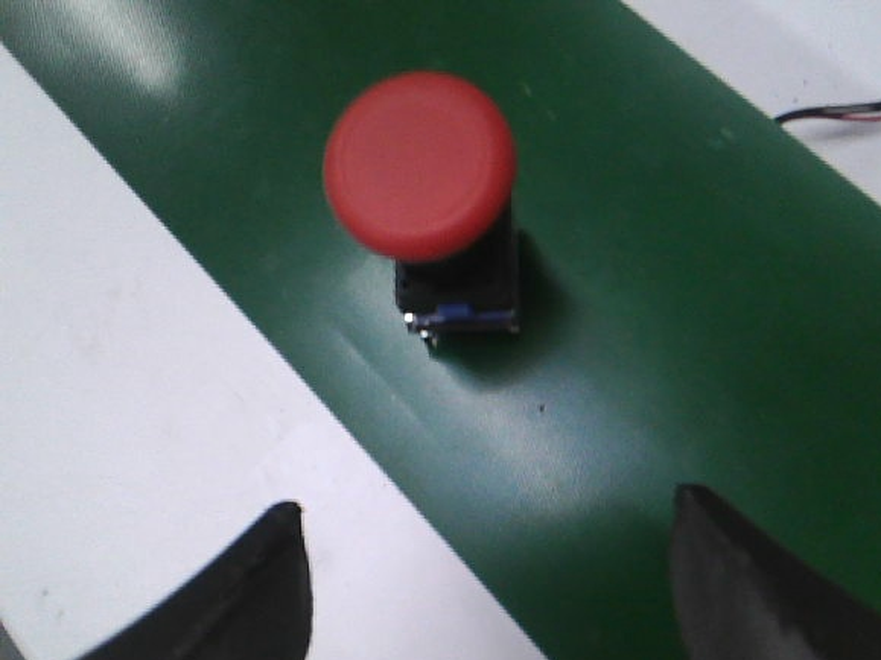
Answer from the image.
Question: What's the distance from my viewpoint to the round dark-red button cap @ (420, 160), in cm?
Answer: 13.9cm

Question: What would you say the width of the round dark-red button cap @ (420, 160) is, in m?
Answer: 0.036m

